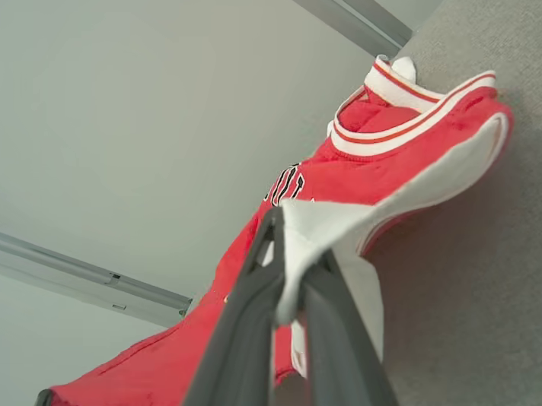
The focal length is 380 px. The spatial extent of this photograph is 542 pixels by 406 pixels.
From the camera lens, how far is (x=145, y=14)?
0.660 metres

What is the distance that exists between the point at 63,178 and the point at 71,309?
0.372 m

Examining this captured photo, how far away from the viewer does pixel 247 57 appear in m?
0.703

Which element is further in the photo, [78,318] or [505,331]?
[78,318]

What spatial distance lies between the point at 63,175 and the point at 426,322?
940mm

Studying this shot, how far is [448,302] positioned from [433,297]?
0.036 ft

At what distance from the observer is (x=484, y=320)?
0.184 metres

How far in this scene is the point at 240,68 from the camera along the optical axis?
2.358 feet

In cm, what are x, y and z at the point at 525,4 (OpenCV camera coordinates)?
(17.6, -13.7, 24.7)

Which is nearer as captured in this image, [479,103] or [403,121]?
[479,103]

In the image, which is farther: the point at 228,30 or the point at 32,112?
the point at 32,112

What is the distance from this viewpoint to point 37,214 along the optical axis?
102.4 cm

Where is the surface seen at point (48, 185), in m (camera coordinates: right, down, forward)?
(-0.563, -0.044, 0.952)

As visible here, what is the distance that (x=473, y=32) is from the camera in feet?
0.935

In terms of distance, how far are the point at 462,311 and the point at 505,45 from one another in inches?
7.17

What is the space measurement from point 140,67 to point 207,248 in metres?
0.535

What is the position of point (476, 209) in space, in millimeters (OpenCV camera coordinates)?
(118, 4, 213)

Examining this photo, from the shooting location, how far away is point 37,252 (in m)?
1.099

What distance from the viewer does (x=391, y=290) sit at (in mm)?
246

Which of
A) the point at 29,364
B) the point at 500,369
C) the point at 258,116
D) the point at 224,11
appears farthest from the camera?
the point at 29,364

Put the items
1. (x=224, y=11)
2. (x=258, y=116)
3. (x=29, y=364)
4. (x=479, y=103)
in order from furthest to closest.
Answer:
1. (x=29, y=364)
2. (x=258, y=116)
3. (x=224, y=11)
4. (x=479, y=103)

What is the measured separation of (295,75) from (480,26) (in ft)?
1.540

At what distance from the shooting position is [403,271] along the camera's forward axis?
24.3 centimetres
